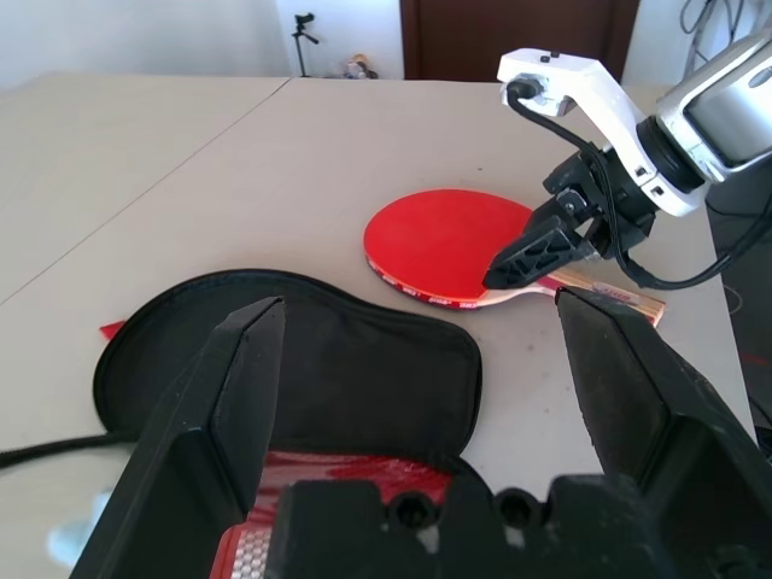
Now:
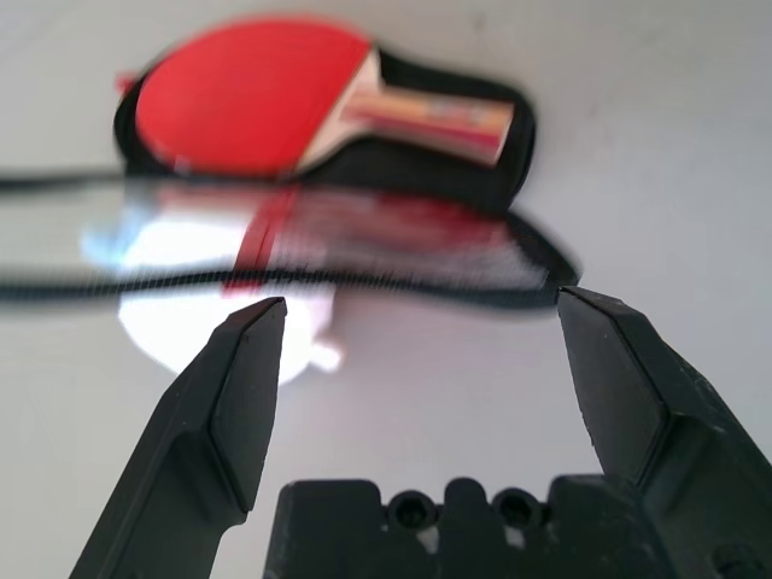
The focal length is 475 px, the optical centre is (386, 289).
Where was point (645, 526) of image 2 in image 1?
on the gripper
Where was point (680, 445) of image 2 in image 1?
on the gripper
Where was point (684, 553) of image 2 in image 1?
on the gripper
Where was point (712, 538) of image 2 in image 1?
on the gripper
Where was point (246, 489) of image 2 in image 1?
on the gripper
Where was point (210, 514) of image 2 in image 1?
on the gripper
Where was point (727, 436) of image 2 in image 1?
on the gripper
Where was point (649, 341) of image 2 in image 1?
on the gripper
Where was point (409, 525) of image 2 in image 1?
on the gripper
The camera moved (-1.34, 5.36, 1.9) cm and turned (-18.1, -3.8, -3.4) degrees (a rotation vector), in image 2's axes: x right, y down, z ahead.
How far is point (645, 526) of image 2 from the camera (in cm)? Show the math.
In image 1: it moves with the camera, so can't triangulate
Estimated depth ≈ 5.6 cm
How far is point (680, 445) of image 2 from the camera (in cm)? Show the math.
In image 1: it moves with the camera, so can't triangulate
Estimated depth ≈ 7.5 cm
